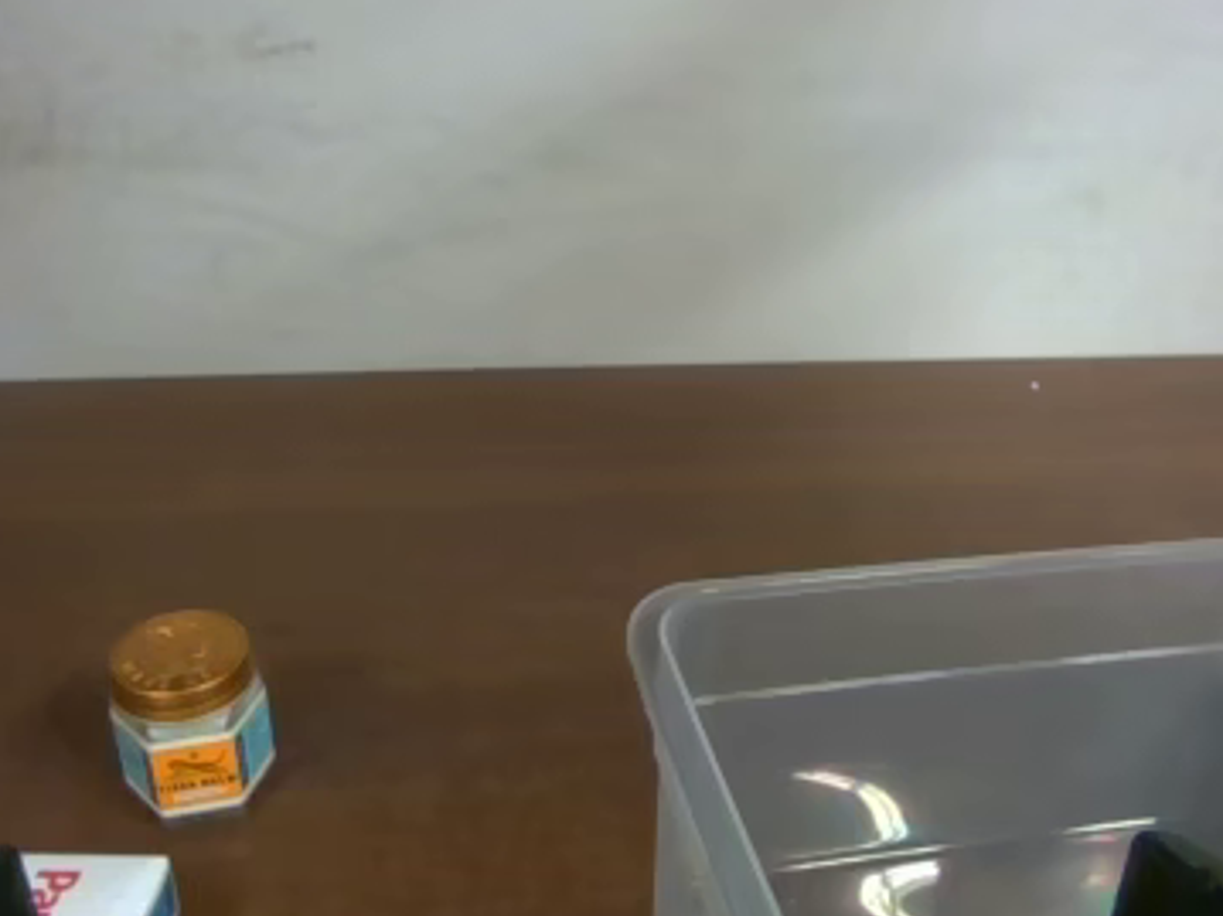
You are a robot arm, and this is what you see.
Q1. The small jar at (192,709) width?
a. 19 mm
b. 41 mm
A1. b

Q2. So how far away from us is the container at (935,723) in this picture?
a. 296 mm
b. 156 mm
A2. a

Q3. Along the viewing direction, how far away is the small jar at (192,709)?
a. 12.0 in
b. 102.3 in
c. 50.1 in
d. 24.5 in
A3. a

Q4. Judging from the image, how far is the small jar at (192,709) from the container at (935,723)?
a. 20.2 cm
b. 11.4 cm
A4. a

